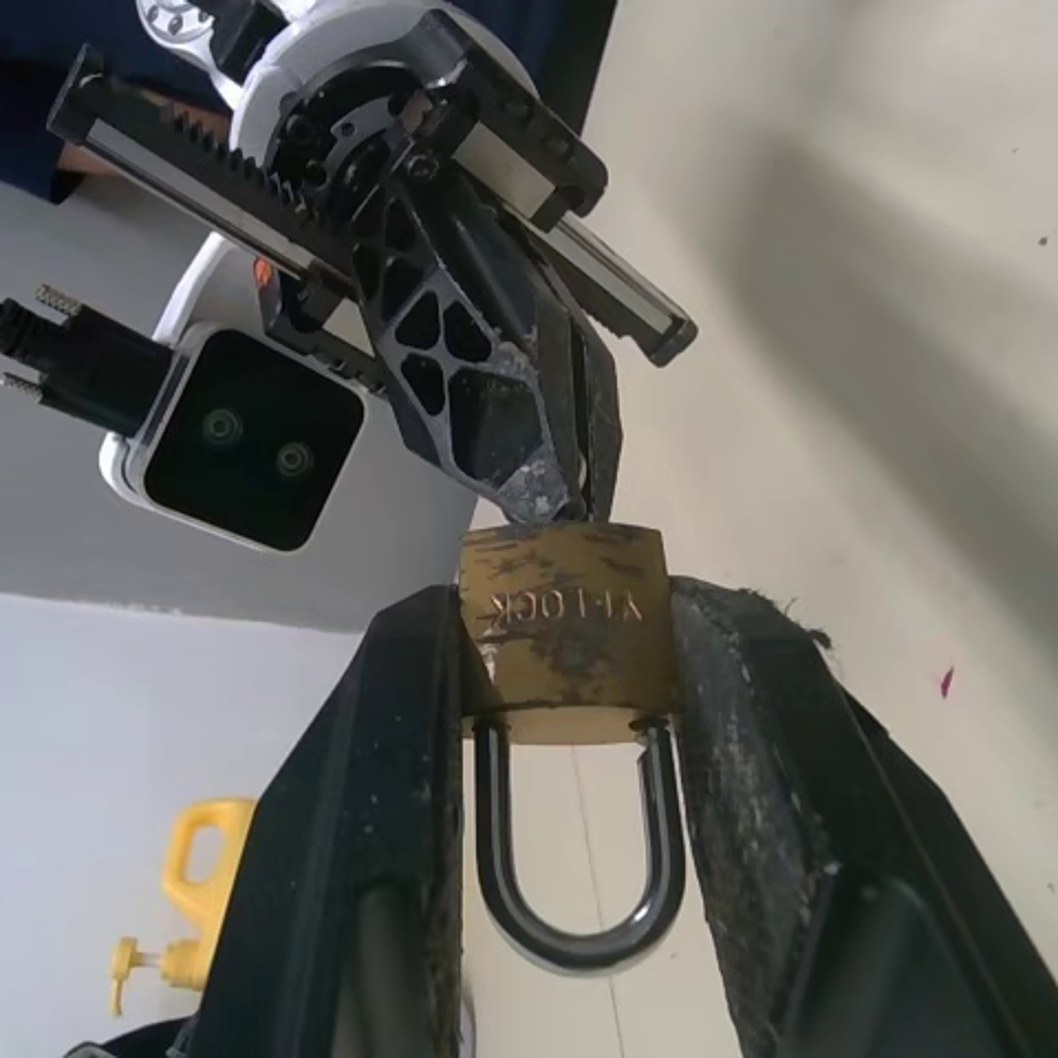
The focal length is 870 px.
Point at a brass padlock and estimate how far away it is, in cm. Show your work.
Pixel: (567, 618)
Edge pixels: (563, 523), (583, 970)
Size in pixels = sqrt((583 - 563)^2 + (970 - 523)^2) = 447 px
Actual size: about 4.7 cm
Depth = focal length * actual size / size in pixels = 870 * 4.7 / 447 = 9.1 cm
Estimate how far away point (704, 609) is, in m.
0.089
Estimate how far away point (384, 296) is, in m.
0.138
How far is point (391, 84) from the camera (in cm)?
14.9
